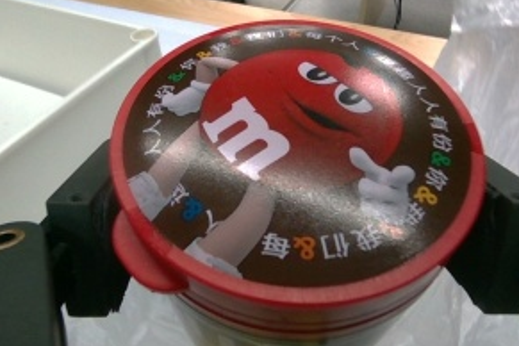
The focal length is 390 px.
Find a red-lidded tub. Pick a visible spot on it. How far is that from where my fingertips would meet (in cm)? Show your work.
Where the fingertips would meet: at (290, 164), depth ≈ 11.2 cm
Red-lidded tub: at (298, 170), depth ≈ 7.2 cm
Forward = object depth − fingertip depth = 7.2 − 11.2 = -4.0 cm
Right of the fingertips ≈ -0.2 cm
Down from the fingertips ≈ -0.1 cm
Distance = √(forward² + right² + down²) = √((-4.0)² + (-0.2)² + (-0.1)²) = 4.0 cm
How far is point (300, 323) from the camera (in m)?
0.062
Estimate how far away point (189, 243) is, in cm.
6.3
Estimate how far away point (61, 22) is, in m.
0.305
